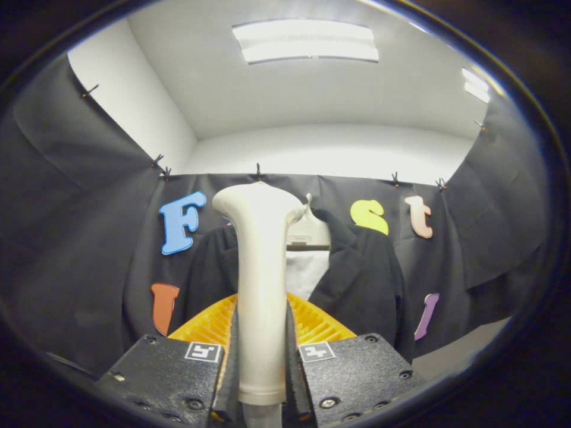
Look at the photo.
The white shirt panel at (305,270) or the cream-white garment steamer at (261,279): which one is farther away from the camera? the white shirt panel
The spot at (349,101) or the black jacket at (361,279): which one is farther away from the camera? the spot at (349,101)
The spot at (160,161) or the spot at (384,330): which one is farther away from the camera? the spot at (160,161)
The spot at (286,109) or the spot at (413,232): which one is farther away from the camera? the spot at (286,109)
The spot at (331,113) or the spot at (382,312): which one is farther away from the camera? the spot at (331,113)
